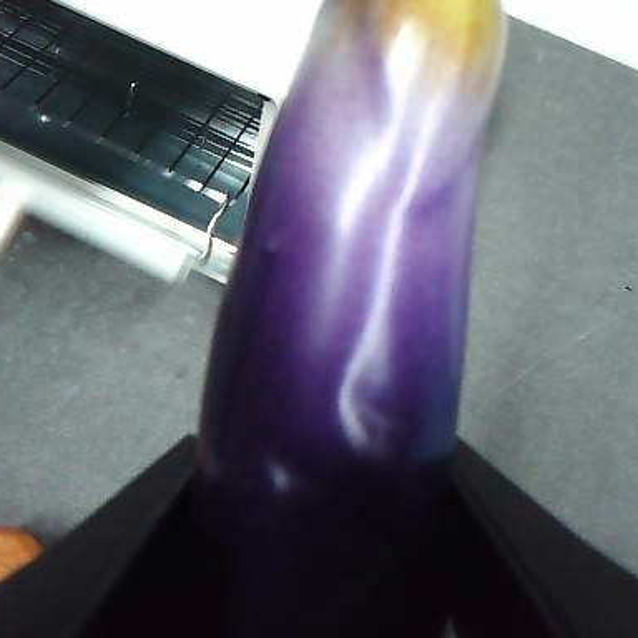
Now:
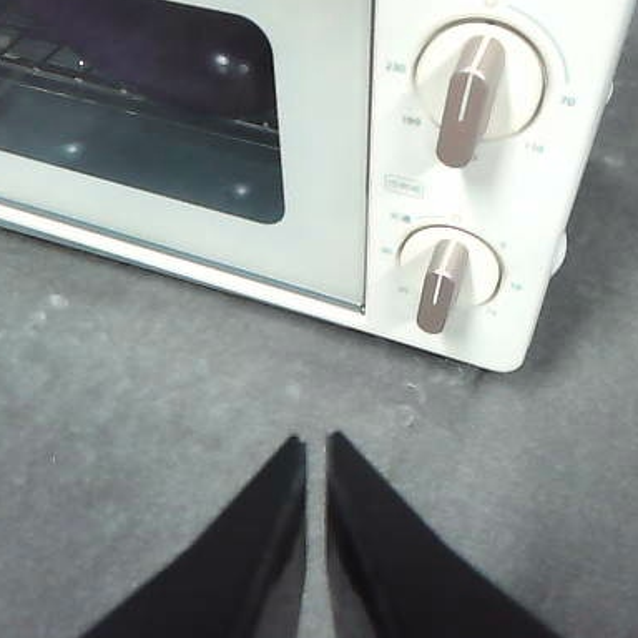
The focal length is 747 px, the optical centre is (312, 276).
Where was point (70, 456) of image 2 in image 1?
[41, 346]
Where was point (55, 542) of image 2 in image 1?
[33, 398]
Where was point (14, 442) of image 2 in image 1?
[3, 333]
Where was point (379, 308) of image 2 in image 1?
hidden
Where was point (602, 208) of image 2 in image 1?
hidden
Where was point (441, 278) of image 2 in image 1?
hidden
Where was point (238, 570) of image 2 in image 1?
on the gripper
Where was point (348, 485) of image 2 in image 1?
on the gripper
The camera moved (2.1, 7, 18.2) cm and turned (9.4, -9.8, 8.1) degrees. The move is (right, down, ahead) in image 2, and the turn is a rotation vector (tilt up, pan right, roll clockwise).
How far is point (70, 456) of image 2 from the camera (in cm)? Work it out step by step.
Match in image 1: (41, 346)
Lens distortion: small
Corrected for the turn = (41, 346) rotated by (-9.4, 9.8, -8.1) degrees = (193, 495)
Disparity in x = 193 - 70 = 123 px
Pixels from centre = 193 - 312 = -119 px
Depth = (focal length · move right - pixels from centre · move ahead) / disparity = (747 · 2.1 - (-119) · 18.2) / 123 = (1568.7 - (-2165.8)) / 123 = 3734.5 / 123 = 30.4 cm
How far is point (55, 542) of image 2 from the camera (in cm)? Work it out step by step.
Match in image 1: (33, 398)
Lens distortion: small
Corrected for the turn = (33, 398) rotated by (-9.4, 9.8, -8.1) degrees = (190, 549)
Disparity in x = 190 - 55 = 135 px
Pixels from centre = 190 - 312 = -122 px
Depth = (focal length · move right - pixels from centre · move ahead) / disparity = (747 · 2.1 - (-122) · 18.2) / 135 = (1568.7 - (-2220.4)) / 135 = 3789.1 / 135 = 28.1 cm
